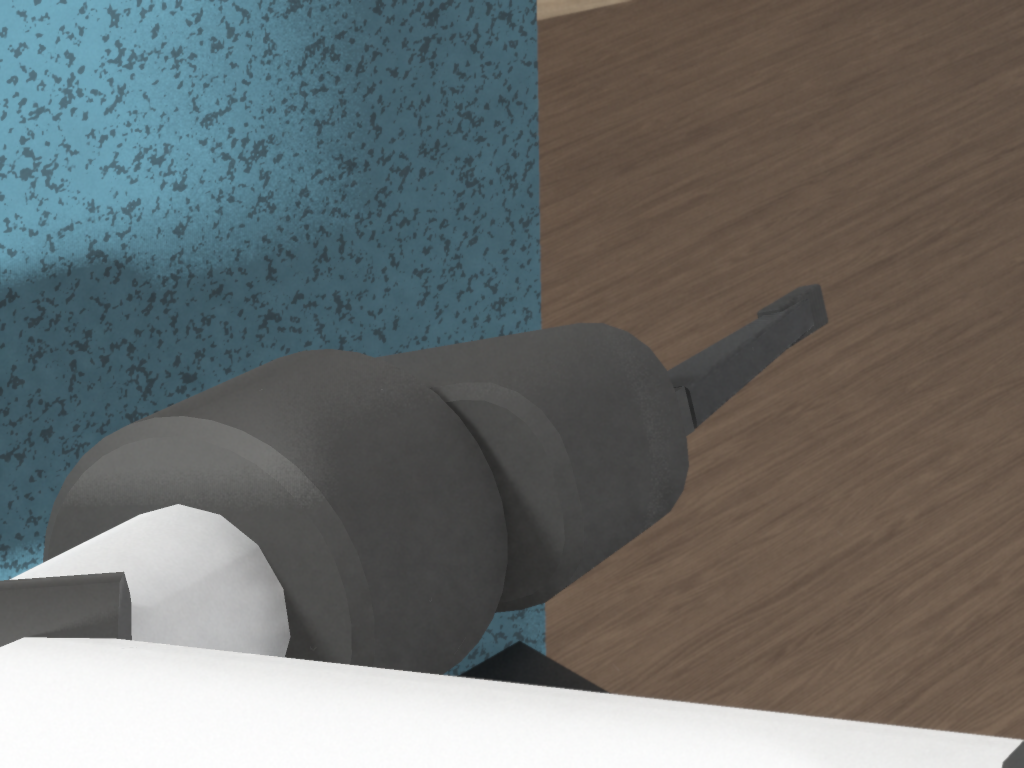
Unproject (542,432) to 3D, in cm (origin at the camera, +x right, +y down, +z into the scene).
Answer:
(0.6, 0.9, 51.0)

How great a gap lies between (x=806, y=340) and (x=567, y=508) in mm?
2423

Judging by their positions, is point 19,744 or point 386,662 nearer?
point 19,744

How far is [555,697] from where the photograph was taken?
0.34 meters

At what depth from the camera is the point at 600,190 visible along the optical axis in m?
3.25

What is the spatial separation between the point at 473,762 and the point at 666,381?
0.23 m

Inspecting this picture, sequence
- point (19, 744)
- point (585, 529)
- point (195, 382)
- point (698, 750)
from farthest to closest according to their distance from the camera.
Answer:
point (195, 382), point (585, 529), point (19, 744), point (698, 750)

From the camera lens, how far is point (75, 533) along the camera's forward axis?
490 mm

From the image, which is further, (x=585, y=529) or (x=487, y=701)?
(x=585, y=529)

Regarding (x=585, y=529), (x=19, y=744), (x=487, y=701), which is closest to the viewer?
(x=487, y=701)

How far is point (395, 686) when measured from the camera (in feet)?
1.16

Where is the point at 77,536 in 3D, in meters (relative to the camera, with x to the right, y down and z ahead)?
(-0.080, 0.028, 0.490)

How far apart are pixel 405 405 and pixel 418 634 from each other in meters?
0.05

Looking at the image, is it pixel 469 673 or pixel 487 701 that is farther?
pixel 469 673

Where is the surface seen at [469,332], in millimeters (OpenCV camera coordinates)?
(-13, -16, 802)

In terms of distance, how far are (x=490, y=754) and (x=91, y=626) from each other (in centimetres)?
9.6

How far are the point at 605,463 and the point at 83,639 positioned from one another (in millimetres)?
149

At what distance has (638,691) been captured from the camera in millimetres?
2356

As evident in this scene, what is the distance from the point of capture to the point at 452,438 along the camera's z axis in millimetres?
507

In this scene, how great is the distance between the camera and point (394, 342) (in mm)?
779

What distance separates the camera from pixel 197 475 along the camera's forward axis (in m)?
0.47

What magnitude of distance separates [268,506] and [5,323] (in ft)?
0.74

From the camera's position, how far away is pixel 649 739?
32.3 centimetres
